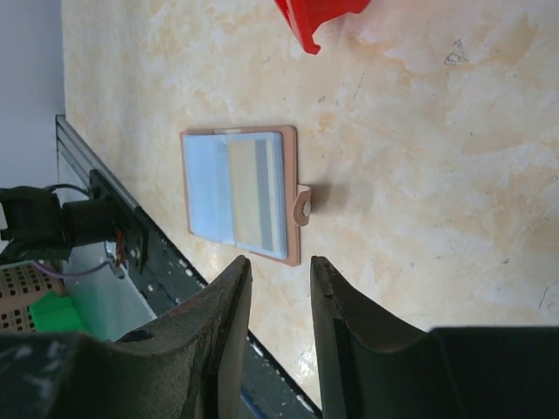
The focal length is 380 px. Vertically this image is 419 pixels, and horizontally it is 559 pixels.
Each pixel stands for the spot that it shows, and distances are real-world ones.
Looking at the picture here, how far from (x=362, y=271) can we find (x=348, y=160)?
0.07 metres

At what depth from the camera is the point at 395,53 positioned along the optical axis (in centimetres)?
20.2

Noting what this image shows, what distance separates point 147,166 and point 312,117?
27.6cm

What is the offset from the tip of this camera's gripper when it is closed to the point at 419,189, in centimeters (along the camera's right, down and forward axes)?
(7.6, -3.2, 5.5)

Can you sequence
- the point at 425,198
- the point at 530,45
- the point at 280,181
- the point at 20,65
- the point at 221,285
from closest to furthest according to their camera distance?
the point at 221,285, the point at 530,45, the point at 425,198, the point at 280,181, the point at 20,65

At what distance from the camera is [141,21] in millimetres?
413

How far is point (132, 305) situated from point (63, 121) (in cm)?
37.7

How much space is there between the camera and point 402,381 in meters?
0.05

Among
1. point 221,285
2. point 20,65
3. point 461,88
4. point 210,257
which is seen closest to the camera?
point 221,285

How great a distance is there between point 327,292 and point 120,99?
47.4cm

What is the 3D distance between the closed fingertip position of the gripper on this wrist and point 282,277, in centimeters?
15.9

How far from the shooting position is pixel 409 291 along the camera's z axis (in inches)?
8.62

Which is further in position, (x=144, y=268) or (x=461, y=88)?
(x=144, y=268)

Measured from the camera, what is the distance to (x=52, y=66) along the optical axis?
68.2 centimetres

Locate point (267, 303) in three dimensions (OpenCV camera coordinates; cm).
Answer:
(-1.0, 8.1, 32.5)

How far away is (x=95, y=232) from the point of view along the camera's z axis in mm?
514

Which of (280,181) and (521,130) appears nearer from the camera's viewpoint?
(521,130)

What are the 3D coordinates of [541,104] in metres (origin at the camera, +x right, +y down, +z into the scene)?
(0.112, -0.045, 0.156)

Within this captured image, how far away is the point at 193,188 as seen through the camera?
0.36 meters

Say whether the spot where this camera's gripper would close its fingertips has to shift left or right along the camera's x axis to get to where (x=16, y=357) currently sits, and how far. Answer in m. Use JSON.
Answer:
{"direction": "left", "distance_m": 0.024}

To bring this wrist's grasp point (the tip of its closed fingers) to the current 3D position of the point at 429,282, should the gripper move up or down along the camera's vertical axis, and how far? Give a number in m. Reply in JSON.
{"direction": "down", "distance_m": 0.019}

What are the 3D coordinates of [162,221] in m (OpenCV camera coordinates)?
(-0.138, 0.014, 0.453)

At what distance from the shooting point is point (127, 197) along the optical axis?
0.52m

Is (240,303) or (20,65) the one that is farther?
(20,65)

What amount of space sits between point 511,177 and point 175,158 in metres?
0.32

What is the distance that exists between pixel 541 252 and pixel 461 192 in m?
0.04

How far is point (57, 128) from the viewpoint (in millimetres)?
734
